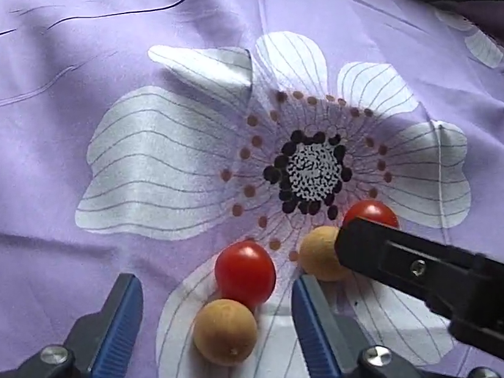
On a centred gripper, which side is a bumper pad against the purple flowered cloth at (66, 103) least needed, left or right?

Right.

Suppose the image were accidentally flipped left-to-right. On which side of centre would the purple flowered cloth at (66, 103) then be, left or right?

Right.

